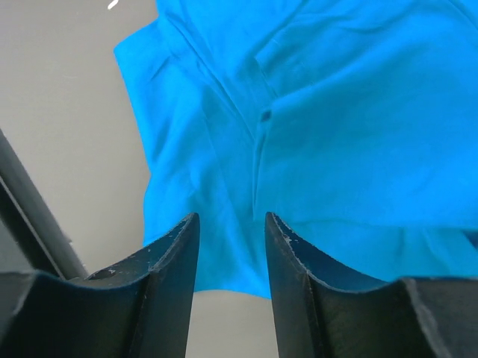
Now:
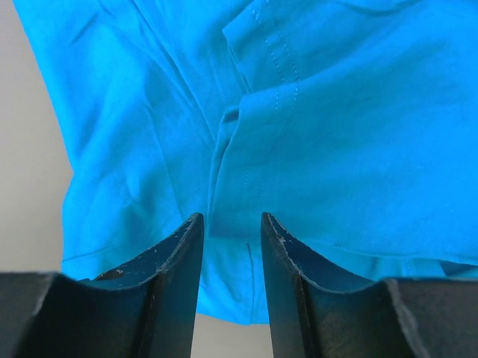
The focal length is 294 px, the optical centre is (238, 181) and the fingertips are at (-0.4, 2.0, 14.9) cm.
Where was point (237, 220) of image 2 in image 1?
[277, 203]
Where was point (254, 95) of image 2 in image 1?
[281, 99]
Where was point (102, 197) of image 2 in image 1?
[173, 189]
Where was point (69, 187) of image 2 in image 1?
[149, 183]
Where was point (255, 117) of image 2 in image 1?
[283, 115]
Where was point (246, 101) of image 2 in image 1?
[276, 103]
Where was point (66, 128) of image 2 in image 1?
[146, 141]
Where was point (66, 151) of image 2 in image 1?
[146, 158]
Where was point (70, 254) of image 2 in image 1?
[149, 235]
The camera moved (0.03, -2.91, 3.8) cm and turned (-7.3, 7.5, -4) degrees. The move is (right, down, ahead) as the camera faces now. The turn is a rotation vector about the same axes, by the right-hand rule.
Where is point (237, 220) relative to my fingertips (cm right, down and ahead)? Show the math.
Match in image 1: (277, 203)
Lens distortion: small
Without the rotation = (277, 203) rotated by (7.3, -7.5, 4) degrees = (238, 167)
Shift in y = 167 - 220 = -53 px
Pixels from centre = 167 - 181 = -14 px
Depth = (focal length * move down - pixels from centre * move ahead) / shift = (294 * (-2.91) - (-14) * 3.8) / (-53) = (-855.54 - (-53.2)) / (-53) = -802.34 / (-53) = 15.1 cm
Right of the camera = (x - centre x) * depth / focal length = (237 - 238) * 15.1 / 294 = -0.1 cm
Down from the camera = (y - centre y) * depth / focal length = (220 - 181) * 15.1 / 294 = 2.0 cm
Offset = (right, down, depth) - fingertips = (-0.1, 2.0, 15.1) - (-0.4, 2.0, 14.9) = (0.3, 0.0, 0.2) cm
Would the fingertips close on that exact spot? yes
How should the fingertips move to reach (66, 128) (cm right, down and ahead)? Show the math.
Match in image 1: (146, 141)
Lens distortion: small
Without the rotation = (146, 141) rotated by (7.3, -7.5, 4) degrees = (103, 90)
Shift in y = 90 - 128 = -38 px
Pixels from centre = 90 - 181 = -91 px
Depth = (focal length * move down - pixels from centre * move ahead) / shift = (294 * (-2.91) - (-91) * 3.8) / (-38) = (-855.54 - (-345.8)) / (-38) = -509.74 / (-38) = 13.4 cm
Right of the camera ≈ -8.0 cm
Down from the camera ≈ -2.4 cm
Offset = (right, down, depth) - fingertips = (-8.0, -2.4, 13.4) - (-0.4, 2.0, 14.9) = (-7.6, -4.4, -1.5) cm
Would the fingertips close on that exact spot? no
